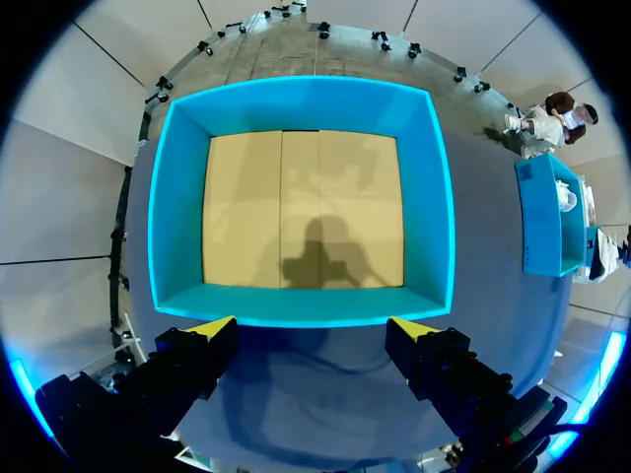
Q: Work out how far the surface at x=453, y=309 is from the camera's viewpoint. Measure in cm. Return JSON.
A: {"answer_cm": 34}
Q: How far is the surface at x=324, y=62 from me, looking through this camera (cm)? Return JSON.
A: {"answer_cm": 114}
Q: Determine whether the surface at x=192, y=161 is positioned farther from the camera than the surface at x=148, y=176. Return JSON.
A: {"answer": false}
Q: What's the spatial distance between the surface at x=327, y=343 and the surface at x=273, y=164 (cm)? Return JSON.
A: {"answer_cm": 33}
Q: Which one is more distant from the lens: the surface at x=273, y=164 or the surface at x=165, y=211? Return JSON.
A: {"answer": "surface at x=273, y=164"}
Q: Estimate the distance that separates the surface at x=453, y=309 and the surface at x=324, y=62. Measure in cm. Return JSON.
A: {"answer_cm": 170}
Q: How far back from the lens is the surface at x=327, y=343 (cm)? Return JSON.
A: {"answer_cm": 34}
